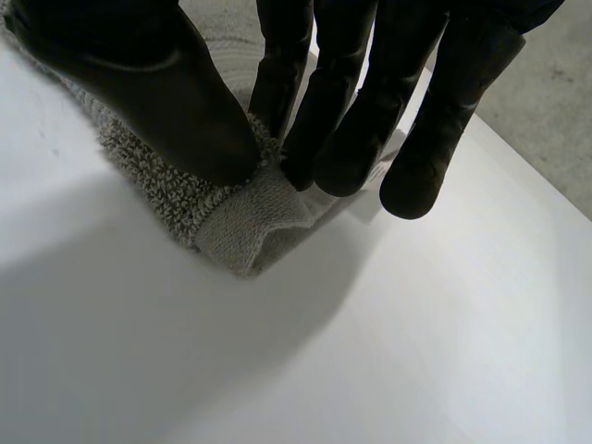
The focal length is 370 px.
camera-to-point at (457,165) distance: 0.479 m
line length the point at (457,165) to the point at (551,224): 0.162 m
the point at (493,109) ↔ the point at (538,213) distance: 0.175 m
